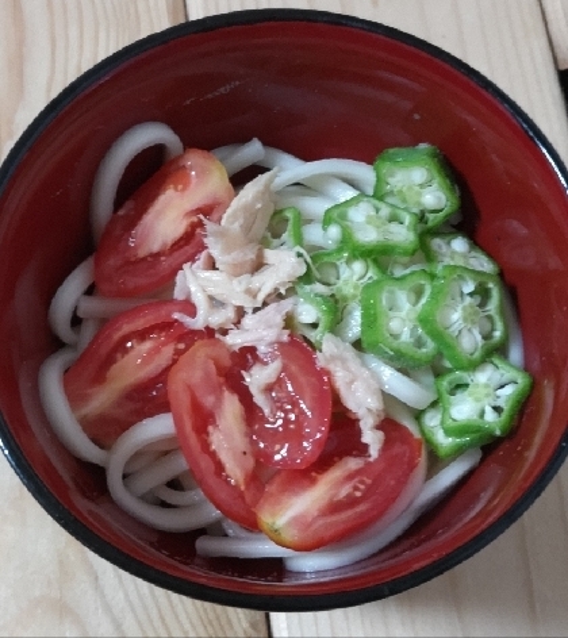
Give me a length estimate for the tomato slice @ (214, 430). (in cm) 4.4 centimeters
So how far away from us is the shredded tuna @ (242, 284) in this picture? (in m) 0.315 meters
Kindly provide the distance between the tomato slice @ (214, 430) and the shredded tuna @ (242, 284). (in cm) 4.0 centimeters
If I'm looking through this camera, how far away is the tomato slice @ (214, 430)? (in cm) 29.9 centimeters
